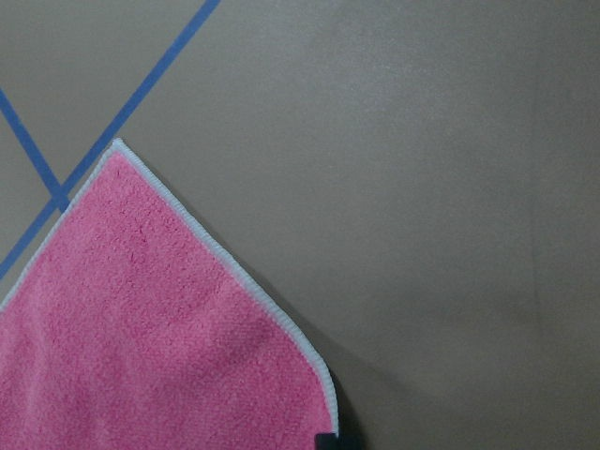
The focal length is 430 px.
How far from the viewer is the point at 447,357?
0.171 m

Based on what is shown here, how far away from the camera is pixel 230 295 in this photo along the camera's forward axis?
21.2cm

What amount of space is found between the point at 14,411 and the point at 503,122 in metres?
0.314

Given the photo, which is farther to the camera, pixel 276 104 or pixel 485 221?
pixel 276 104

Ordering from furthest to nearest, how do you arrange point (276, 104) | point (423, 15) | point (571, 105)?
point (276, 104) > point (423, 15) > point (571, 105)

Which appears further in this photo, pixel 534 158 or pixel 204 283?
pixel 204 283

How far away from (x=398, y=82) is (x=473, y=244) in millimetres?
82

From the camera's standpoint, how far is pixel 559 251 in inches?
6.36

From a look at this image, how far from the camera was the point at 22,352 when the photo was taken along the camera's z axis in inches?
10.57

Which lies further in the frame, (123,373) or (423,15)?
(123,373)

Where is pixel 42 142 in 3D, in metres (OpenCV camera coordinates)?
(-0.183, -0.057, 0.307)

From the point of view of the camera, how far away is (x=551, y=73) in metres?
0.174

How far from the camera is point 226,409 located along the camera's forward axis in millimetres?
203

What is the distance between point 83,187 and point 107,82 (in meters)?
0.074

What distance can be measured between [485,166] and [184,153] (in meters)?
0.159

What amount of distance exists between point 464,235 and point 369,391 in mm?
75

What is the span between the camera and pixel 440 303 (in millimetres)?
175

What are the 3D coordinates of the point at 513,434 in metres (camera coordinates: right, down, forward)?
(0.078, 0.077, 0.157)

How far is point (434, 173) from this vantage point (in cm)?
18.6

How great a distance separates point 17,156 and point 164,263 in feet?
0.572

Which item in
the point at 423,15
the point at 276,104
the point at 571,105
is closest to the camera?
the point at 571,105

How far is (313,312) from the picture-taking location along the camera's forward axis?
19.7cm

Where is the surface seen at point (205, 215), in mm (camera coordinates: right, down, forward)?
(-51, -4, 232)
